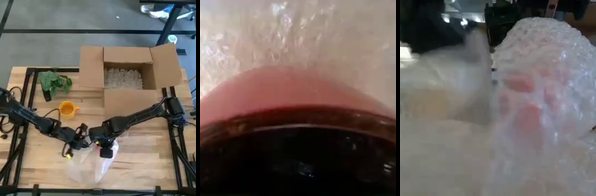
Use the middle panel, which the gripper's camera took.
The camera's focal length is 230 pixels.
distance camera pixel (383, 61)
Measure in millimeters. About 127 mm from the camera.
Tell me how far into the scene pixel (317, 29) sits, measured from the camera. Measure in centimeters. Maybe 12.5 cm.
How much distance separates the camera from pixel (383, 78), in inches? Its depth is about 5.1 in.
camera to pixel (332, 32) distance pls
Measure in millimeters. Looks like 125 mm.
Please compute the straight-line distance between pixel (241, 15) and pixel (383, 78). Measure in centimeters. Roughly 8.4 cm in a straight line.
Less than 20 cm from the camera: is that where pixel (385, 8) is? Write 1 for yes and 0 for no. 1
